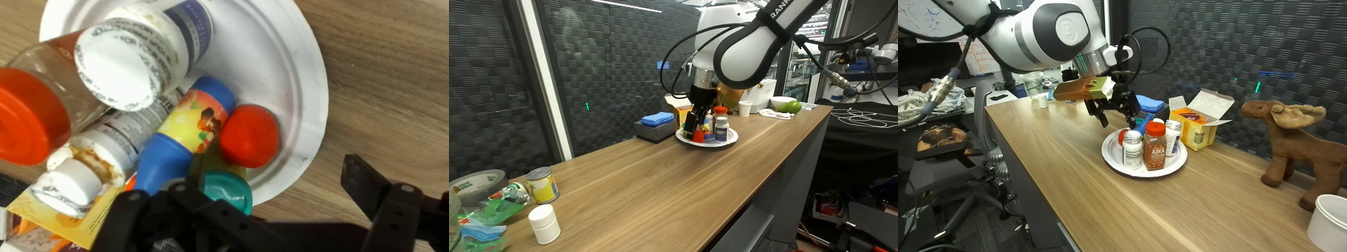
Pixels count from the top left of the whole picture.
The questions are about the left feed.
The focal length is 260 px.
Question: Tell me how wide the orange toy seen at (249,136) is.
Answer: roughly 1.7 inches

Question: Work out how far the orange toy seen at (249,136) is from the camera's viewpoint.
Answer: roughly 6.7 inches

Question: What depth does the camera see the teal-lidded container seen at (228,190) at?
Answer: roughly 6.8 inches

